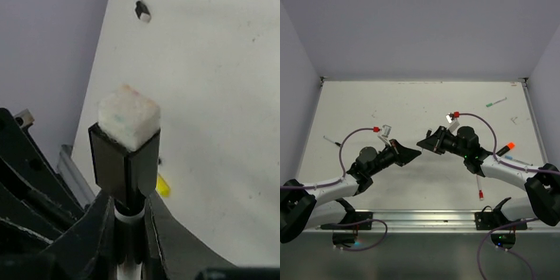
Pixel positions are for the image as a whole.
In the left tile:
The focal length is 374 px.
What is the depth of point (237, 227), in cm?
32.4
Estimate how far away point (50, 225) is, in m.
0.167
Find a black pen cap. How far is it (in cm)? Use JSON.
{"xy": [126, 156], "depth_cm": 8.4}
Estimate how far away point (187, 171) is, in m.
0.396
